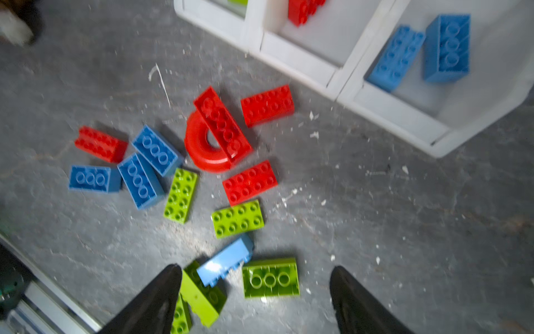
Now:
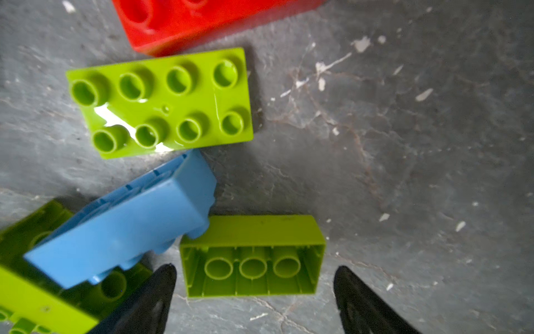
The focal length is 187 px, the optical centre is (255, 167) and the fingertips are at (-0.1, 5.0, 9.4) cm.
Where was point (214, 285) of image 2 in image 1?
[254, 291]
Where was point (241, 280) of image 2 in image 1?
[266, 287]
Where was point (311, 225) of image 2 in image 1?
[293, 260]
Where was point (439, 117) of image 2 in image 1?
[334, 209]
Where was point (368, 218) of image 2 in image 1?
[324, 258]
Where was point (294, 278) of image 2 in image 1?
[288, 286]
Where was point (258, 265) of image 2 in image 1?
[272, 279]
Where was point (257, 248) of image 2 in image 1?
[270, 269]
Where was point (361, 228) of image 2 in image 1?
[323, 265]
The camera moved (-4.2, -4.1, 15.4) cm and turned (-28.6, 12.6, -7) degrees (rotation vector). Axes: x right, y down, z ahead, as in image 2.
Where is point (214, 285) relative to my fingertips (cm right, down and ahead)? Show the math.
Match in image 1: (254, 291)
Lens distortion: small
Without the rotation = (254, 291) rotated by (28.6, -12.6, 7) degrees = (207, 182)
Parallax in y = 182 - 285 = -103 px
Pixels from centre = 182 - 167 = 15 px
Depth = (focal length * move down - pixels from centre * move ahead) / parallax = (187 * (-4.1) - 15 * 15.4) / (-103) = (-766.7 - 231) / (-103) = -997.7 / (-103) = 9.7 cm
Right of the camera ~ -2.2 cm
Down from the camera ~ 5.8 cm
From the fingertips = (right, down, depth) - fingertips = (-2.2, 5.8, 9.7) - (-0.1, 5.0, 9.4) = (-2.1, 0.8, 0.3) cm
If I closed now, would that point be between the fingertips? maybe
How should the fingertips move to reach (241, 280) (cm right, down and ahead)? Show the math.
Match in image 1: (266, 287)
Lens distortion: small
Without the rotation = (266, 287) rotated by (28.6, -12.6, 7) degrees = (218, 179)
Parallax in y = 179 - 280 = -101 px
Pixels from centre = 179 - 167 = 12 px
Depth = (focal length * move down - pixels from centre * move ahead) / parallax = (187 * (-4.1) - 12 * 15.4) / (-101) = (-766.7 - 184.8) / (-101) = -951.5 / (-101) = 9.4 cm
Right of the camera ~ -0.7 cm
Down from the camera ~ 5.3 cm
From the fingertips = (right, down, depth) - fingertips = (-0.7, 5.3, 9.4) - (-0.1, 5.0, 9.4) = (-0.6, 0.3, 0.0) cm
If I closed now, would that point be between the fingertips? yes
